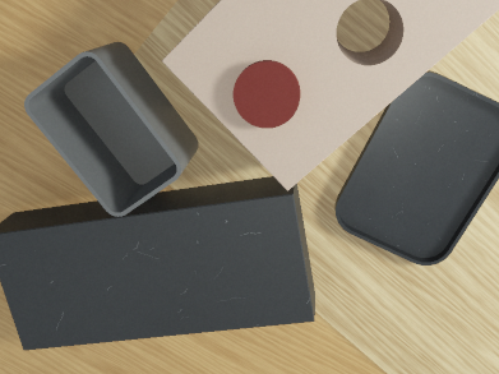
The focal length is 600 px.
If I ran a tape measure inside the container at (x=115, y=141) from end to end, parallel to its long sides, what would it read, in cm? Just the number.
9.7
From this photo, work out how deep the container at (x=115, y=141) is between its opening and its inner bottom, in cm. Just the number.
6.0
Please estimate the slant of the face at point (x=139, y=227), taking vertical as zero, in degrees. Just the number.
90
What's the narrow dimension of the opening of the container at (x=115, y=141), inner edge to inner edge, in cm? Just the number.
5.9
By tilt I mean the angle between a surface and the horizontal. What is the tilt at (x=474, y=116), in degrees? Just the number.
0
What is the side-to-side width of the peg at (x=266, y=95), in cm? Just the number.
4.1
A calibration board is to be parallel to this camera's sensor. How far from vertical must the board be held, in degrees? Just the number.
70
